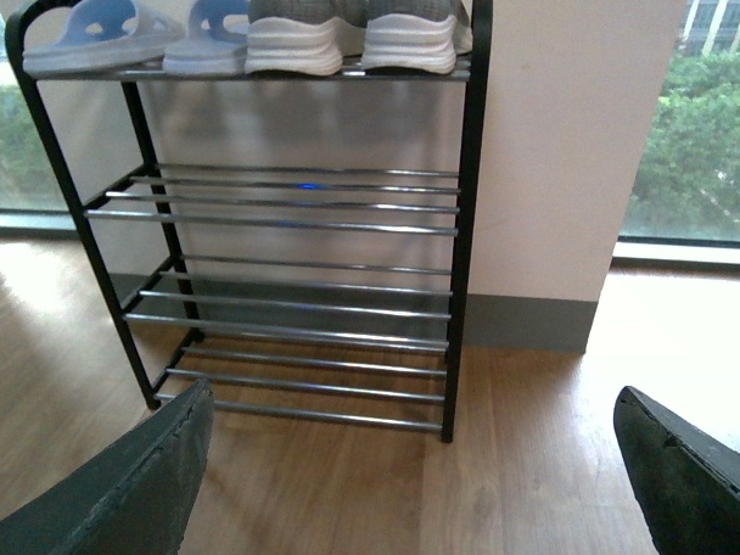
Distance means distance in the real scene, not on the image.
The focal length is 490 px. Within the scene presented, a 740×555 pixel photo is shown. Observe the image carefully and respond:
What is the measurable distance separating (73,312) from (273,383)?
62.0 cm

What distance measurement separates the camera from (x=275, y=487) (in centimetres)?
66.2

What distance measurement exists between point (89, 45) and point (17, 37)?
0.086 metres

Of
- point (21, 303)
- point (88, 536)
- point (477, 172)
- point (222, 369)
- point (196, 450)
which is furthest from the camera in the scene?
point (21, 303)

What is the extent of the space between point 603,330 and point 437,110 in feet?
1.818

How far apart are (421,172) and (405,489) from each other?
456 mm

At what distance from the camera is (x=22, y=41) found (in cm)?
54.3

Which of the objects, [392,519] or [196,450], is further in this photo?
[392,519]

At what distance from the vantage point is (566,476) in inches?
26.07

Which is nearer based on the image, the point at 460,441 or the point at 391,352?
the point at 460,441

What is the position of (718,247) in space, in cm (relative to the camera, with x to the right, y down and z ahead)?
(85.4, -7.3, 116.9)

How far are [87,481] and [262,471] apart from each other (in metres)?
0.672

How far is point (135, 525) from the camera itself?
2.82 inches

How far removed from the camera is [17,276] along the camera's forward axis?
126.0 centimetres

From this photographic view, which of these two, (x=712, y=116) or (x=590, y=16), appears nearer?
(x=590, y=16)

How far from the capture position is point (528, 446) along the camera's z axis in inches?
27.88

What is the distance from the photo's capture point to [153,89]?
0.740 metres

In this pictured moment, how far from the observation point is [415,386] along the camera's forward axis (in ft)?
2.717

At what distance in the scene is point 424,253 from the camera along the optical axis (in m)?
0.883

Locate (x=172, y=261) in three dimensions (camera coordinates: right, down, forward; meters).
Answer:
(-0.381, -0.032, 0.935)

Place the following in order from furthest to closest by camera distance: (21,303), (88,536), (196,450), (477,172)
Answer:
(21,303) → (477,172) → (196,450) → (88,536)

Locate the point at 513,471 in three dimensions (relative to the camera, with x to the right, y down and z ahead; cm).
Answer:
(20.2, 27.4, 67.2)

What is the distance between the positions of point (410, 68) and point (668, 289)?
89.0 centimetres
